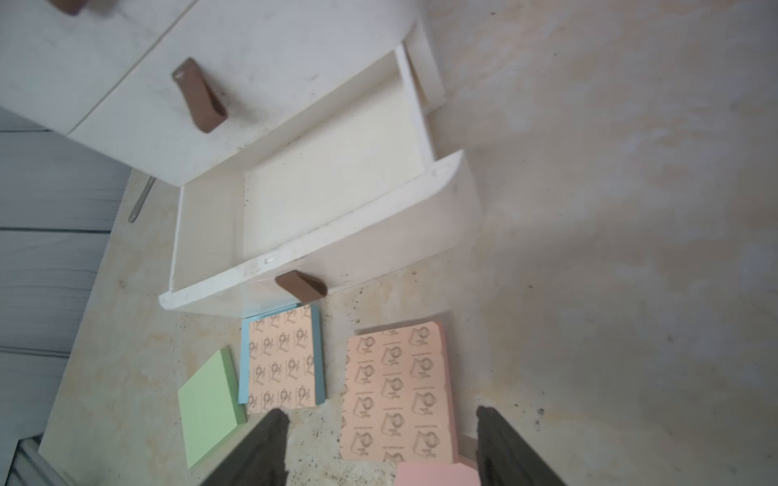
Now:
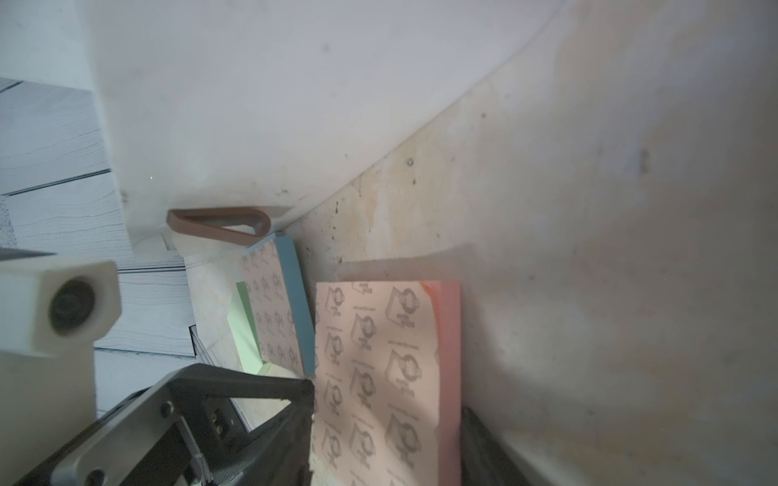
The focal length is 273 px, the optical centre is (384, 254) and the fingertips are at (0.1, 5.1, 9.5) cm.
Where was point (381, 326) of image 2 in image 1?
[405, 349]
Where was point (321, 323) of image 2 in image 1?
[352, 362]
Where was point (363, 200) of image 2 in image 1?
[383, 287]
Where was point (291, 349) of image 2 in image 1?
[303, 387]
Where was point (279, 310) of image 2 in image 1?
[297, 357]
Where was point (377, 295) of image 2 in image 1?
[401, 334]
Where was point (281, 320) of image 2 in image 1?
[297, 365]
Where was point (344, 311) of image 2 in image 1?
[375, 348]
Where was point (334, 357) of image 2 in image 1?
[365, 379]
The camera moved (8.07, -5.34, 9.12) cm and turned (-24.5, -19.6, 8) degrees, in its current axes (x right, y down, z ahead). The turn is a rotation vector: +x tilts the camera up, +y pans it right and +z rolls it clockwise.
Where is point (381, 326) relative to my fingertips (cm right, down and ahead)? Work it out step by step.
Match in image 1: (405, 349)
Lens distortion: small
Without the rotation = (405, 349) rotated by (24.5, 19.6, -8) degrees = (509, 220)
Disparity in x = 509 - 381 = 128 px
Pixels from centre = 509 - 384 = 125 px
Depth = (focal length * move right - pixels from centre * move ahead) / disparity = (273 * 8.07 - 125 * 9.12) / 128 = (2203.11 - 1140) / 128 = 1063.11 / 128 = 8.3 cm
Right of the camera ≈ -0.1 cm
Down from the camera ≈ 2.0 cm
From the fingertips = (right, down, depth) - fingertips = (-0.1, 2.0, 8.3) - (0.1, 5.1, 9.5) = (-0.2, -3.1, -1.2) cm
Would the fingertips close on that exact spot? no
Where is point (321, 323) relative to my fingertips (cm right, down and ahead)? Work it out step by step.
Match in image 1: (352, 362)
Lens distortion: small
Without the rotation = (352, 362) rotated by (24.5, 19.6, -8) degrees = (453, 237)
Disparity in x = 453 - 321 = 132 px
Pixels from centre = 453 - 384 = 69 px
Depth = (focal length * move right - pixels from centre * move ahead) / disparity = (273 * 8.07 - 69 * 9.12) / 132 = (2203.11 - 629.28) / 132 = 1573.83 / 132 = 11.9 cm
Right of the camera ≈ -2.7 cm
Down from the camera ≈ 2.8 cm
From the fingertips = (right, down, depth) - fingertips = (-2.7, 2.8, 11.9) - (0.1, 5.1, 9.5) = (-2.8, -2.3, 2.4) cm
Would the fingertips close on that exact spot? no
